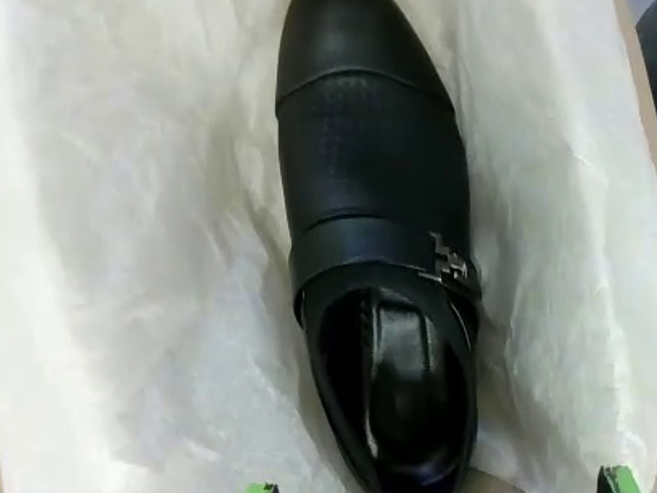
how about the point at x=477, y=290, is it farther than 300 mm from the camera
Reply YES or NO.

NO

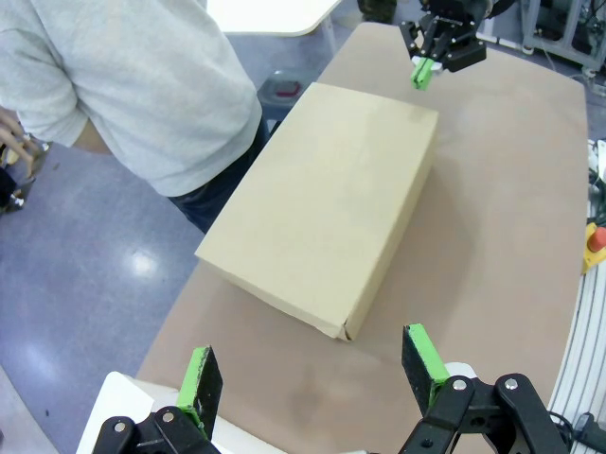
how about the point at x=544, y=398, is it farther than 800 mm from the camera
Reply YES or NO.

NO

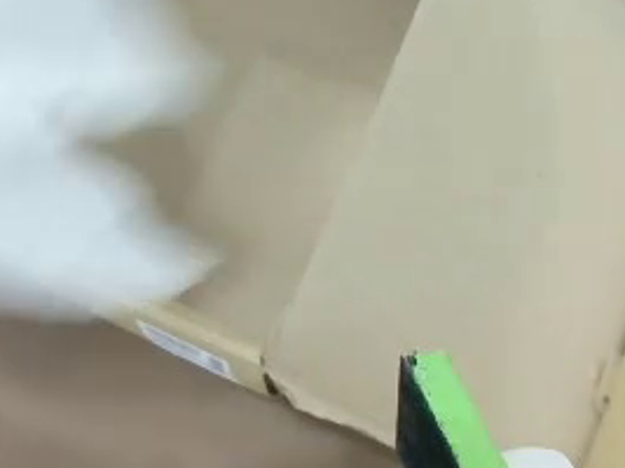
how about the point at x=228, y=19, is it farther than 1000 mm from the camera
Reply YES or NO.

NO

